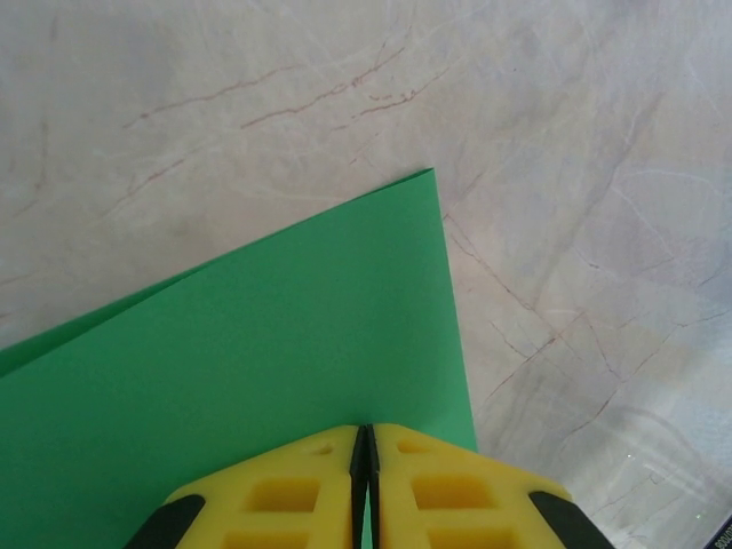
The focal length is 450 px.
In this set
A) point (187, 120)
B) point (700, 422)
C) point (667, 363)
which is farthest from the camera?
point (700, 422)

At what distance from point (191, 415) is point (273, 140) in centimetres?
4.3

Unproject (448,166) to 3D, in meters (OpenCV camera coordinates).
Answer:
(0.016, -0.020, 0.082)

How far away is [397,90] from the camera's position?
0.07 m

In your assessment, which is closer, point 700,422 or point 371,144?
point 371,144

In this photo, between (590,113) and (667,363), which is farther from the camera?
(667,363)

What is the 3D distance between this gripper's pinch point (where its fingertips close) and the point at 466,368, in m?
0.03

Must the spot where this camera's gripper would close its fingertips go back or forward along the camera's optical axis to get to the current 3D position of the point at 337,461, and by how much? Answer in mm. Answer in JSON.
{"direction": "back", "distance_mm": 22}

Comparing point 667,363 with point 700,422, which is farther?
point 700,422

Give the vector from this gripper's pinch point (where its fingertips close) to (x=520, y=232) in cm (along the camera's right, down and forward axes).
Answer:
(3.5, -4.5, 0.7)

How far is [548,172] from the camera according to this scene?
0.10m

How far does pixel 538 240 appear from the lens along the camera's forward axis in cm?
10.4

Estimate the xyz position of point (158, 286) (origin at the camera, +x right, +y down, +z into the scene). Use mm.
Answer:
(-27, 1, 61)

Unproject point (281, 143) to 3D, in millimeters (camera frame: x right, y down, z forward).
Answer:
(-11, -19, 64)

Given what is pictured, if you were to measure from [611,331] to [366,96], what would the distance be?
114 millimetres

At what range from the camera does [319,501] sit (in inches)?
2.38

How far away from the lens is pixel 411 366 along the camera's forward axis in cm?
9.2

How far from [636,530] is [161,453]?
9.98 inches

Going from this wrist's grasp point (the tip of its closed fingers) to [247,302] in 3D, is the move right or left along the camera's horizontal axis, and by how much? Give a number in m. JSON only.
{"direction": "left", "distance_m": 0.018}

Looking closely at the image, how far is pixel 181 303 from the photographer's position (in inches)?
2.46

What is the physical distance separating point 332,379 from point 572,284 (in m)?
0.07

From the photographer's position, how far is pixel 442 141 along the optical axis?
0.08 metres

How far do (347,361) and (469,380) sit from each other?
39 millimetres

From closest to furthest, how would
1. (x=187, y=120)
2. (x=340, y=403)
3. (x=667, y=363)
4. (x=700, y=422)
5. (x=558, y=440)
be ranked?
(x=187, y=120) → (x=340, y=403) → (x=558, y=440) → (x=667, y=363) → (x=700, y=422)

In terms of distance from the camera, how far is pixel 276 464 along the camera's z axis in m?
0.07

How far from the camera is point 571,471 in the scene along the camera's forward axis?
0.517 ft
